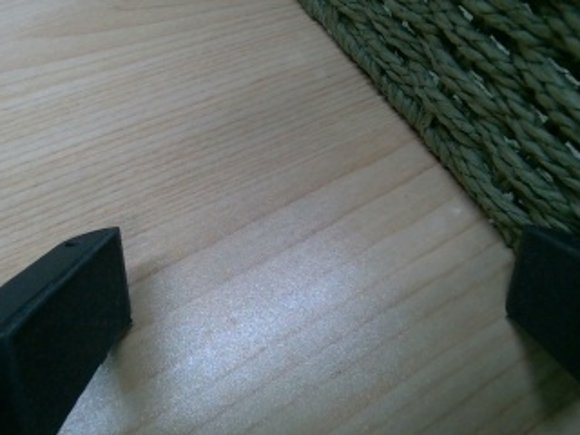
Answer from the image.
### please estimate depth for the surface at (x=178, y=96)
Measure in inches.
About 6.6 in from the camera.

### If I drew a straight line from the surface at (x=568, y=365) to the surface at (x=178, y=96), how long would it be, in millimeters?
About 160 mm, straight-line.

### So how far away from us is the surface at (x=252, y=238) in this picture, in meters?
The surface at (x=252, y=238) sits about 0.145 m away.

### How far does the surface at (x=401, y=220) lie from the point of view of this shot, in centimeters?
Somewhere near 15.2 cm.

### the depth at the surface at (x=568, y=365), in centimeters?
8.8 cm from the camera.

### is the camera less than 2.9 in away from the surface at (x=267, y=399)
No.

